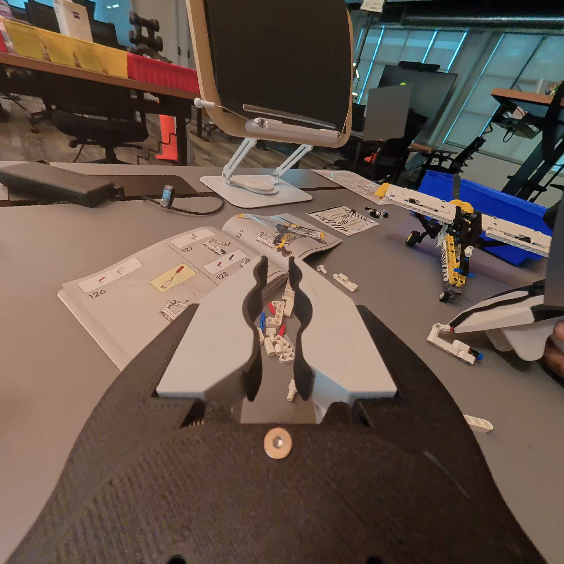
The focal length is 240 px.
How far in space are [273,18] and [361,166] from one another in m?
2.373

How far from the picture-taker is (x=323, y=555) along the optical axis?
0.037m

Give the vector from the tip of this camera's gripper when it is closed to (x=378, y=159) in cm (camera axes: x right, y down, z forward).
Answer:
(92.5, -116.2, 211.7)

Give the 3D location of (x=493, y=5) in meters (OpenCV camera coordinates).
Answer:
(3.744, -4.906, 4.197)

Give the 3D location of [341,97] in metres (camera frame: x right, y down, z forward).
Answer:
(0.116, -0.357, 0.458)

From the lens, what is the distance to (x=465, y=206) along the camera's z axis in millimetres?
423

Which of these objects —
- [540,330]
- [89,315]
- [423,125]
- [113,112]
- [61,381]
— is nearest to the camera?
[61,381]

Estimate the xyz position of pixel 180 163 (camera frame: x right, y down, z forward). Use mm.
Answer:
(-801, -933, 1868)

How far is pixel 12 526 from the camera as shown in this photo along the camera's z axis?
110mm

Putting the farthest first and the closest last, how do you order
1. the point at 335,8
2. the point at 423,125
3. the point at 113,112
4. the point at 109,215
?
the point at 423,125
the point at 113,112
the point at 335,8
the point at 109,215

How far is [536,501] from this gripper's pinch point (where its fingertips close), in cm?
24.5

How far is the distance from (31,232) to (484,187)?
0.958 meters

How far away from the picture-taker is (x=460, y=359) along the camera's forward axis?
10.11 inches

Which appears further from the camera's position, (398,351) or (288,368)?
(288,368)

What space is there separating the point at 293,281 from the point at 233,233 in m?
0.228

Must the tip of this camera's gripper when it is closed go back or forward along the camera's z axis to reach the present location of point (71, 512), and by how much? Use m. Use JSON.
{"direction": "back", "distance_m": 0.109}

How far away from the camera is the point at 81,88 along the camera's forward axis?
1.189 meters

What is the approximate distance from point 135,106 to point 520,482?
6.422ft

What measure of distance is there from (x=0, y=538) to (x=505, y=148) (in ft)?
24.142

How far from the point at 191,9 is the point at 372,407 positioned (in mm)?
439

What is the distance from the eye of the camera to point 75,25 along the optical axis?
4.055 ft

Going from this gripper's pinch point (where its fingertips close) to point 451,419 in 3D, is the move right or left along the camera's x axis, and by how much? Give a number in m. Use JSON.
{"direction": "right", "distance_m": 0.042}

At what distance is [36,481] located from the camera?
0.404 feet

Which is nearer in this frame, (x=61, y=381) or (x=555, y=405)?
(x=61, y=381)

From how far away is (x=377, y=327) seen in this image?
0.277ft

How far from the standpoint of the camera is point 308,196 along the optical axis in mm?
570
